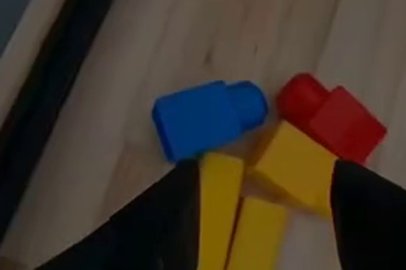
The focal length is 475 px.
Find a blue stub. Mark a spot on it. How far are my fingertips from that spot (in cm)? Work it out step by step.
Where the fingertips would meet: pixel (273, 184), depth ≈ 11.0 cm
Blue stub: pixel (208, 116), depth ≈ 24.3 cm
Forward = object depth - fingertip depth = 24.3 - 11.0 = 13.3 cm
Right of the fingertips ≈ -2.1 cm
Down from the fingertips ≈ -1.2 cm
Straight-line distance = sqrt(forward^2 + right^2 + down^2) = sqrt(13.3^2 + (-2.1)^2 + (-1.2)^2) = 13.5 cm
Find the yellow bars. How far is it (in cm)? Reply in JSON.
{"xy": [241, 251], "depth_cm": 24.8}
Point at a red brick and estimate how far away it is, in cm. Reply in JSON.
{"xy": [333, 116], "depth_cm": 25.8}
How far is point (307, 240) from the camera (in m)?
0.272
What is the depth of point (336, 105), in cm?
26.0
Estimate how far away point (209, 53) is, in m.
0.285
